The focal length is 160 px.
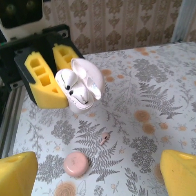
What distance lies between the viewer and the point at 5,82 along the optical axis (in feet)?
0.631

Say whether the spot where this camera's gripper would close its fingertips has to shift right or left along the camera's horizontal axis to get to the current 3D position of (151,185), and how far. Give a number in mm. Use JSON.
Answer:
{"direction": "right", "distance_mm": 100}

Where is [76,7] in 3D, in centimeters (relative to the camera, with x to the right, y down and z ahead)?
(-8.4, -34.8, 60.5)

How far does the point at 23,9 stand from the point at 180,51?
0.653 metres

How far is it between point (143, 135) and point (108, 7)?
1.708ft

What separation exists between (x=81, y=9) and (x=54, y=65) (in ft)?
1.668

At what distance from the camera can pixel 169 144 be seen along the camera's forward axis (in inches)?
13.96

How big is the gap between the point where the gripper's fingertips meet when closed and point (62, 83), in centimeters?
8.4

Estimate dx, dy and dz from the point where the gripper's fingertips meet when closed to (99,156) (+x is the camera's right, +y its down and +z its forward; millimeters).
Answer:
(2, 89, 248)

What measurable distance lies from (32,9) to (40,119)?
1.039 feet

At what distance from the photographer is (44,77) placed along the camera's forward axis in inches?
6.19

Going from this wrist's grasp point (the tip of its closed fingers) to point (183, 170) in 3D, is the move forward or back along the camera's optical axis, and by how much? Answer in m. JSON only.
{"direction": "back", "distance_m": 0.022}

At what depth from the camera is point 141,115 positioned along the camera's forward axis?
41.7cm

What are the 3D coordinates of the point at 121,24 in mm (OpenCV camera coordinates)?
(100, -317, 687)

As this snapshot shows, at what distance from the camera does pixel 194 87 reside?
48.8cm

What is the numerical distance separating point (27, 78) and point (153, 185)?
0.289m

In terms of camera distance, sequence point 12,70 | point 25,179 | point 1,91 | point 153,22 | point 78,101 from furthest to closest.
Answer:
point 153,22, point 1,91, point 12,70, point 78,101, point 25,179

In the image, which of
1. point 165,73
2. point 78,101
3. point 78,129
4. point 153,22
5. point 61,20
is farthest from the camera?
point 153,22

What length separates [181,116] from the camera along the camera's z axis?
1.343 feet

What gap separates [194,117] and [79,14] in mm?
542

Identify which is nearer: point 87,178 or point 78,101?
point 78,101

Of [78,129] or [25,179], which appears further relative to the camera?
[78,129]

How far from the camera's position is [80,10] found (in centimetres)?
61.7

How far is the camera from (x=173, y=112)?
0.420 metres

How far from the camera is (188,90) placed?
1.566ft

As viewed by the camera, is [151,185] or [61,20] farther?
[61,20]

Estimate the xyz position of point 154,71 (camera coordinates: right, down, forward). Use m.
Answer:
(0.195, -0.092, 0.555)
